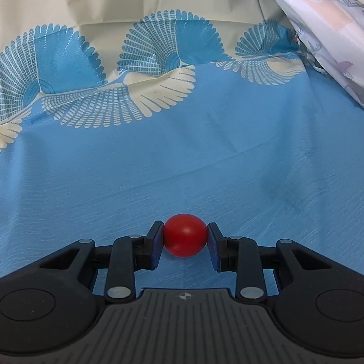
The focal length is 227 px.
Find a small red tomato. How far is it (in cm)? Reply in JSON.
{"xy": [185, 239], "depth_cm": 12.1}
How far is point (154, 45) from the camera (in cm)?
38.8
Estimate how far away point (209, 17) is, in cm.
41.7
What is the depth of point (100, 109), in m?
0.303
